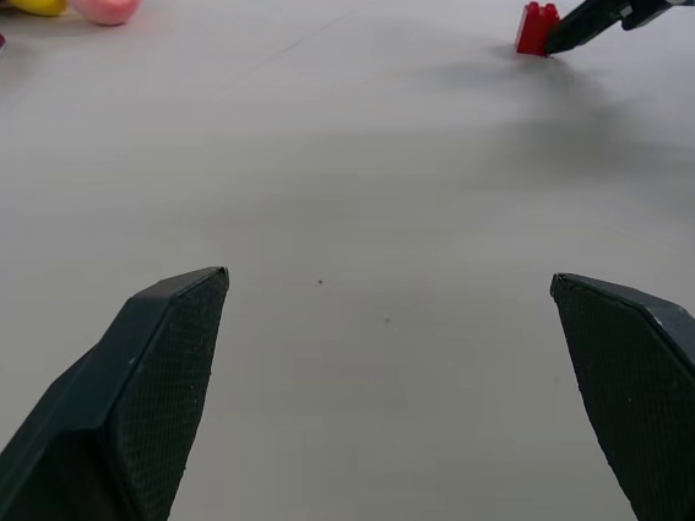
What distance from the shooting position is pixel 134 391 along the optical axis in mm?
62

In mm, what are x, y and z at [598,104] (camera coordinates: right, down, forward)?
(217, -135, 408)

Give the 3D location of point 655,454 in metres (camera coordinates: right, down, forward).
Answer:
(0.044, 0.028, 0.068)

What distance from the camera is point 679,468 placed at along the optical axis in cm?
6.3

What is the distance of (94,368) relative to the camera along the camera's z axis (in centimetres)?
6.3

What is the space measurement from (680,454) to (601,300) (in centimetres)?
2.7

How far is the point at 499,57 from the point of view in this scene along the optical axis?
1.556ft

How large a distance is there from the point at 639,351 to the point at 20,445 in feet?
0.274

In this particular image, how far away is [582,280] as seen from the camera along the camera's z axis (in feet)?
0.307

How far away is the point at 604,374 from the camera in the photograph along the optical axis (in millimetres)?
81

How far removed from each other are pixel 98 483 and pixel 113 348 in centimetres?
1.7

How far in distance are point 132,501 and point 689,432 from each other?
2.89 inches

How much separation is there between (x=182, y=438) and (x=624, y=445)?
0.070m

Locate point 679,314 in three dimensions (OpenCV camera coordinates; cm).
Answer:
(5.0, 0.8, 7.1)

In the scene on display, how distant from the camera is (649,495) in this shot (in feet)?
0.225

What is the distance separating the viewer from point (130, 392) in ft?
0.201

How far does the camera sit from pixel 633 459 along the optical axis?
0.237 feet
